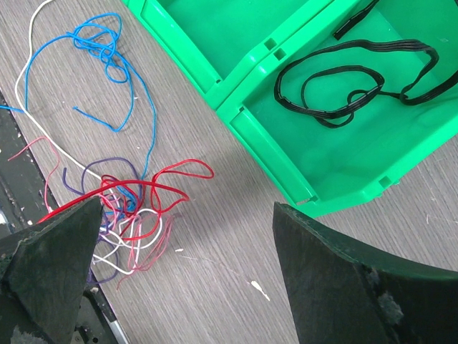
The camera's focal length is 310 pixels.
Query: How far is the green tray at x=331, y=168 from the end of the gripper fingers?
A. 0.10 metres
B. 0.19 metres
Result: B. 0.19 metres
